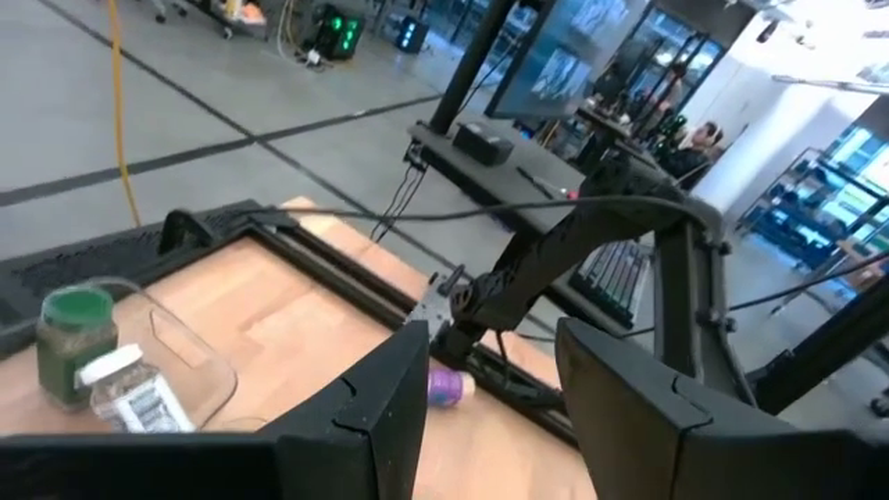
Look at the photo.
- how far forward along the gripper's pointing direction is the green lid seen at (78, 306) relative to the finger tips
No need to be exact.
- The green lid seen at (78, 306): 23 centimeters.
- By how much, and which way, is the green lid seen at (78, 306) off to the side of the gripper? No need to be exact.
- Roughly 31 centimeters to the left for the green lid seen at (78, 306).
